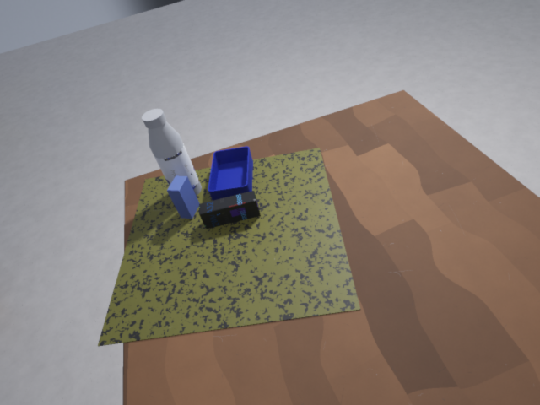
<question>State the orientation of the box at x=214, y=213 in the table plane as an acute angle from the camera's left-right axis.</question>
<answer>9 degrees</answer>
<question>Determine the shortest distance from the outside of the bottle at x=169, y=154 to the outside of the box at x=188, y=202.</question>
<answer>1 centimeter</answer>
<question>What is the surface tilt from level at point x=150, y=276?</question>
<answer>0 degrees</answer>
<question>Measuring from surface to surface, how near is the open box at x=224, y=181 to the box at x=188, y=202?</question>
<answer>2 centimeters</answer>
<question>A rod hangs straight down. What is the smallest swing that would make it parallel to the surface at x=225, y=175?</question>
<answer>90 degrees</answer>
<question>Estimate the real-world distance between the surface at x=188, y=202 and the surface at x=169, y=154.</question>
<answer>7 centimeters</answer>
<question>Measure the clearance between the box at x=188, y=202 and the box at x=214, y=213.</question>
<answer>2 centimeters</answer>
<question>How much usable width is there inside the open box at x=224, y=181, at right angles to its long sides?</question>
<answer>6 centimeters</answer>
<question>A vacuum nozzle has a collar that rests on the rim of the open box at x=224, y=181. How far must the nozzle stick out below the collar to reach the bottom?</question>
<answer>3 centimeters</answer>
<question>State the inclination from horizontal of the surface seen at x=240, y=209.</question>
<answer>89 degrees</answer>
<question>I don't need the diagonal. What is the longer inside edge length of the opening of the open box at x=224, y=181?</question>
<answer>10 centimeters</answer>
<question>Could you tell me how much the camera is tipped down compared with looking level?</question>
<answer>44 degrees</answer>
